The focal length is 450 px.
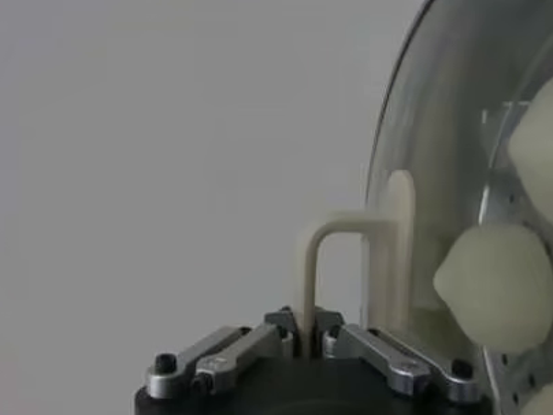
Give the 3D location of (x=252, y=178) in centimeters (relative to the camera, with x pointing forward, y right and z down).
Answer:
(51.1, -2.7, -3.3)

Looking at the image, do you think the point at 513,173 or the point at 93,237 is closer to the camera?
the point at 513,173

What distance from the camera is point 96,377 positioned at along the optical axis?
53.0cm

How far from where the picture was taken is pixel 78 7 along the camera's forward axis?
0.481 metres

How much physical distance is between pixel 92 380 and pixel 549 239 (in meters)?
0.499

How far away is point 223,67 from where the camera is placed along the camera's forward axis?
495mm

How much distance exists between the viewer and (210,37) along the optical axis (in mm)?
491

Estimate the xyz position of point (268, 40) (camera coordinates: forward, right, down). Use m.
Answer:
(0.493, -0.008, -0.183)

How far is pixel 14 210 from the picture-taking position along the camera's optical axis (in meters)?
0.511

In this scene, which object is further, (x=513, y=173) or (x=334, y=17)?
(x=334, y=17)

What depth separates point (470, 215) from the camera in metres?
0.303

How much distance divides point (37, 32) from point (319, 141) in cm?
32.8

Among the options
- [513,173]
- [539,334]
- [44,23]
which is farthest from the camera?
[44,23]

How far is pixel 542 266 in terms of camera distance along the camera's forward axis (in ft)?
0.812

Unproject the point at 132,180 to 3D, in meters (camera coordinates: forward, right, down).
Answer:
(0.509, -0.162, -0.031)

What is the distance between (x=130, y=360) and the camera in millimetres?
529

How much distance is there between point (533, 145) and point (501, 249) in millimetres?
70

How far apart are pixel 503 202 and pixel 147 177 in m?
0.368

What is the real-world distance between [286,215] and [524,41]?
1.043 feet

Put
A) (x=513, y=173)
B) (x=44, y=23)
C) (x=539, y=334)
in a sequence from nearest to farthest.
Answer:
(x=539, y=334), (x=513, y=173), (x=44, y=23)

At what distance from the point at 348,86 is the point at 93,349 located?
420 millimetres

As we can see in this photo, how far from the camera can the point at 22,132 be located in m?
0.500

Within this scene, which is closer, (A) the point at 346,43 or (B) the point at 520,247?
(B) the point at 520,247
